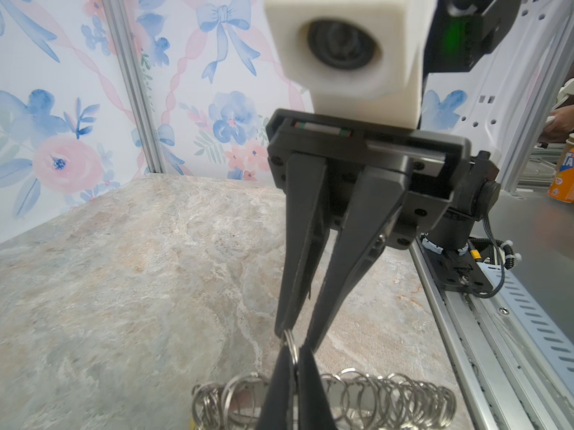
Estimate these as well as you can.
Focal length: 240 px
Let me know the depth of the point at (212, 165). In centimeters, please. Roughly is fine. Reply in plain English.
Answer:
I'd say 78 cm.
Let me know the depth of the point at (100, 55). In centimeters, please. Roughly is fine. Reply in plain English.
Answer:
I'd say 63 cm.
Let me know the depth of the point at (178, 41). In centimeters, please. Roughly is fine. Reply in plain English.
Answer:
I'd say 65 cm.
Let me know the depth of the point at (484, 180). In centimeters, please. Roughly is fine. Reply in plain English.
Answer:
I'd say 33 cm.
Let me know the depth of the point at (24, 341). In centimeters, please. Roughly is fine. Reply in plain English.
Answer:
I'd say 27 cm.
Let me know the depth of the point at (102, 138). In centimeters, please. Roughly is fine. Reply in plain English.
Answer:
I'd say 65 cm.
